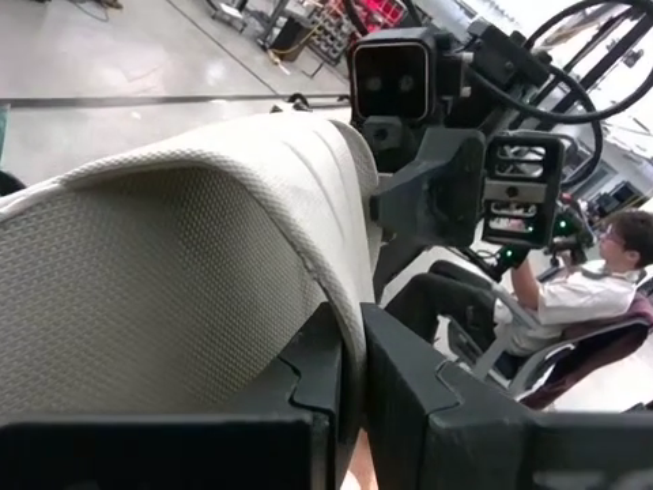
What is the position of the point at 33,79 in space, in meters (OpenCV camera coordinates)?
(-1.655, -0.932, 2.427)

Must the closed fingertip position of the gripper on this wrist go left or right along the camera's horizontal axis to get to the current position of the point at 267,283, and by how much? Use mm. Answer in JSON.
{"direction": "left", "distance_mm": 24}

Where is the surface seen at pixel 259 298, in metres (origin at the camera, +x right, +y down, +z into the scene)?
(-0.018, 0.015, 0.119)

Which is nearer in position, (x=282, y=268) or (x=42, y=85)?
(x=282, y=268)

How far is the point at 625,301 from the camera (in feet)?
5.29

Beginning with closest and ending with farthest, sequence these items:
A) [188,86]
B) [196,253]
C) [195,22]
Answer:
1. [196,253]
2. [188,86]
3. [195,22]

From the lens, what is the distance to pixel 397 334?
0.279ft

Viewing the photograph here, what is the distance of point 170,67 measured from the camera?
375.0 centimetres

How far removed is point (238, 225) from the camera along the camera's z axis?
112 millimetres

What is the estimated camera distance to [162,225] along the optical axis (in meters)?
0.10

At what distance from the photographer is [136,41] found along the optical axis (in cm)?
369.8

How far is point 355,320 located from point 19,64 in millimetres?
3129

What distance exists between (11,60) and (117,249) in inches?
122.10

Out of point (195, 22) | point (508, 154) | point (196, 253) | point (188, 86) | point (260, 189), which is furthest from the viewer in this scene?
point (195, 22)

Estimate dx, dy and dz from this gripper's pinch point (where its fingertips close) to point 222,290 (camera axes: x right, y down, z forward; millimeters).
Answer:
(-34, -8, 4)

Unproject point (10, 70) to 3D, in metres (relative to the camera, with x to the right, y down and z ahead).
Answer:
(-1.739, -0.960, 2.360)

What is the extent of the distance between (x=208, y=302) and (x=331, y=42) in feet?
20.01

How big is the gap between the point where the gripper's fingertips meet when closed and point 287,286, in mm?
25

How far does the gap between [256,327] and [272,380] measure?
0.06 m

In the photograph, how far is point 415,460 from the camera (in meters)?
0.06

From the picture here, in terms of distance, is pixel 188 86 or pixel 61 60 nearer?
pixel 61 60

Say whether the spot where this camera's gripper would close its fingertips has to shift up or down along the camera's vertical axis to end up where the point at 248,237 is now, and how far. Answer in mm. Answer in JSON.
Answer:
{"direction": "up", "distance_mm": 22}

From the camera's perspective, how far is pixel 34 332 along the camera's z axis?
9.3 centimetres

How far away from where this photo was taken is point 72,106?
2.49 m

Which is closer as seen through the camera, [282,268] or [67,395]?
[67,395]

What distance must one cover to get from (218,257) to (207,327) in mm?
18

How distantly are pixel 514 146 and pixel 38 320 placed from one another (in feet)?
0.81
